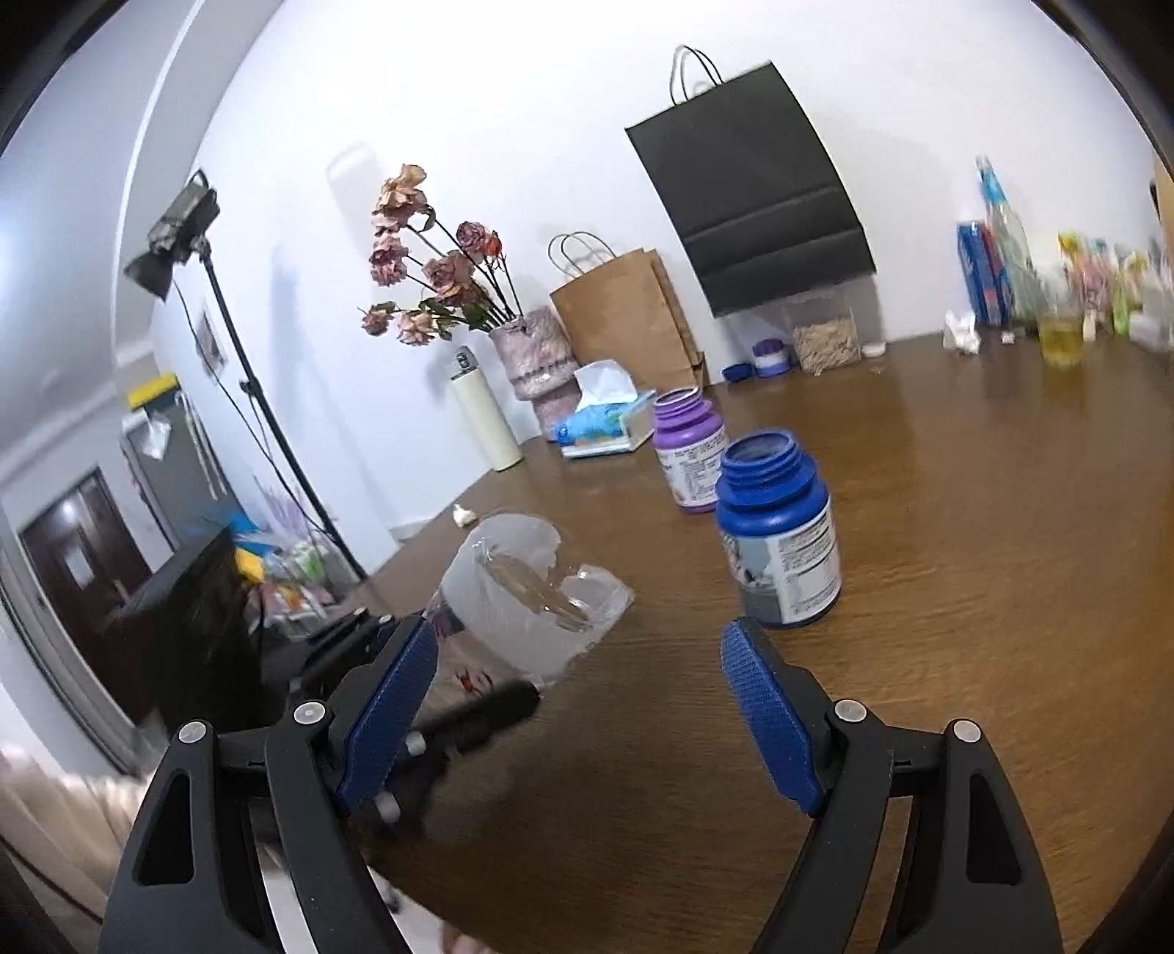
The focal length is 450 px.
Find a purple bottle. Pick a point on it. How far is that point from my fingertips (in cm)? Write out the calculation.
Where the fingertips would meet: at (584, 622), depth: about 12.9 cm
Purple bottle: at (690, 448), depth: about 35.1 cm
Forward = object depth - fingertip depth = 35.1 - 12.9 = 22.2 cm
Right of the fingertips: about 8.6 cm
Down from the fingertips: about -7.6 cm
Total distance = sqrt(forward^2 + right^2 + down^2) = sqrt(22.2^2 + 8.6^2 + (-7.6)^2) = 25.0 cm
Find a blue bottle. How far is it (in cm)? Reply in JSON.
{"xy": [782, 533], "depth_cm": 19.8}
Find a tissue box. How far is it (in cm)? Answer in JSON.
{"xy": [610, 423], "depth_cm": 58.9}
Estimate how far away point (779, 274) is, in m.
0.50
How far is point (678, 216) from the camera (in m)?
0.53
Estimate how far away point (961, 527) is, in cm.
21.0
